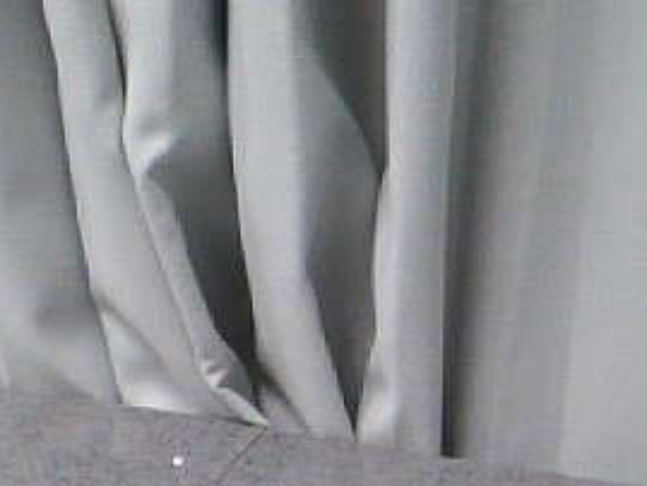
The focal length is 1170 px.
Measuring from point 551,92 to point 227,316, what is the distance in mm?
180

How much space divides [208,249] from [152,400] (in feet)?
0.30

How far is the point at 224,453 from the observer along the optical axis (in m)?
0.53

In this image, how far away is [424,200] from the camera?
497 mm

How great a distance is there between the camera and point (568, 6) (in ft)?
1.67

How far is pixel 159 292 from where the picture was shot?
55.2 cm

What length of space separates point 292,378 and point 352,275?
2.30 inches

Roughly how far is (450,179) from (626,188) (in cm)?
7.4

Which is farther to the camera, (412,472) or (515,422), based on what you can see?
(515,422)

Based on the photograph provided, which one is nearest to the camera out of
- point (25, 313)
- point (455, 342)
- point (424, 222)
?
point (424, 222)

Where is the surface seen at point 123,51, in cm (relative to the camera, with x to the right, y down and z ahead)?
(-8.6, -8.2, 51.5)

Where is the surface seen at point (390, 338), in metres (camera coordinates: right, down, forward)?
(0.030, 0.042, 0.519)

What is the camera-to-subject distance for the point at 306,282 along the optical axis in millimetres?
519

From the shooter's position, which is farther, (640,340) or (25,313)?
(25,313)

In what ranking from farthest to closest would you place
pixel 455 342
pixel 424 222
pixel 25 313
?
pixel 25 313 → pixel 455 342 → pixel 424 222

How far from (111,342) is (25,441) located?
0.07m

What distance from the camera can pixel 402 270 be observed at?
1.658 feet

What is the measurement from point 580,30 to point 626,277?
0.351ft

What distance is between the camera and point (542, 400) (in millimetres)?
547

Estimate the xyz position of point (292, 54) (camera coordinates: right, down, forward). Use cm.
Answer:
(-1.3, -7.6, 48.5)

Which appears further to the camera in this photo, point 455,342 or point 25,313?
point 25,313

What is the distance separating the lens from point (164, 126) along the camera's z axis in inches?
19.99

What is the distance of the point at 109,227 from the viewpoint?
21.70 inches
